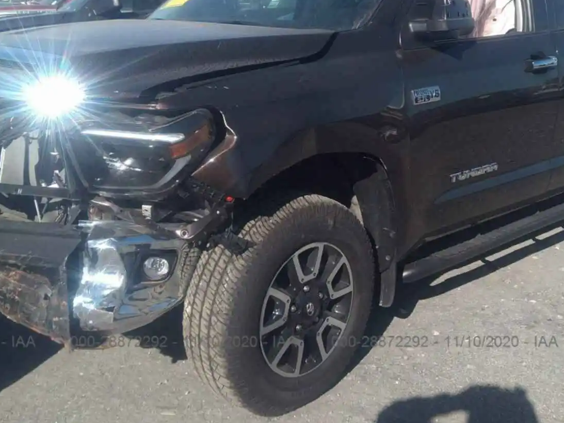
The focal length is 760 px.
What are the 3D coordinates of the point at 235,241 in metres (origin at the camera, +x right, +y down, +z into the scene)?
(-0.17, 0.11, 2.85)

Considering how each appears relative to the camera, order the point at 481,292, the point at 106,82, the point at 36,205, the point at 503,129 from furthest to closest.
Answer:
the point at 481,292
the point at 503,129
the point at 36,205
the point at 106,82

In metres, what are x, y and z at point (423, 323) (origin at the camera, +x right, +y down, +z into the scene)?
(0.77, 0.61, 4.17)

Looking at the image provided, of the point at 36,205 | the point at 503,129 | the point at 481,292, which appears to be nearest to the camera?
the point at 36,205

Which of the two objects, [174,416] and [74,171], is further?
[174,416]

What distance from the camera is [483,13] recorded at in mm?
4497

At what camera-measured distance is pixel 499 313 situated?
4.27 m

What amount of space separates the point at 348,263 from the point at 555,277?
206cm

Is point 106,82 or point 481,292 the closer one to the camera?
point 106,82

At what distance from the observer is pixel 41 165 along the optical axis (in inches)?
122

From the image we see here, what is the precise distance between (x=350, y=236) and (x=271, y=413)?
0.81m

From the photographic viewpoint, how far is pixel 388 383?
3591mm

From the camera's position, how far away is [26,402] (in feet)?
11.4

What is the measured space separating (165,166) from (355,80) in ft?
3.07

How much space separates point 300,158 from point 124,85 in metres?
0.73

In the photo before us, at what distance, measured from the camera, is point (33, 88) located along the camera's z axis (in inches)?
113

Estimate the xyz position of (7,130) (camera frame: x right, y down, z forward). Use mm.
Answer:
(-1082, -324, 3060)

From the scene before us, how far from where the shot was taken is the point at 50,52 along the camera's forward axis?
9.83 ft

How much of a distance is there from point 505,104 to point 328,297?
140 cm

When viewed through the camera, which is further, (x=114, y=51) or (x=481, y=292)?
(x=481, y=292)

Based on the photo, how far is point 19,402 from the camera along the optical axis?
11.3 feet

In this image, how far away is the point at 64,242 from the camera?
2845 millimetres

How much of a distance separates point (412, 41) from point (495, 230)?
1.37m
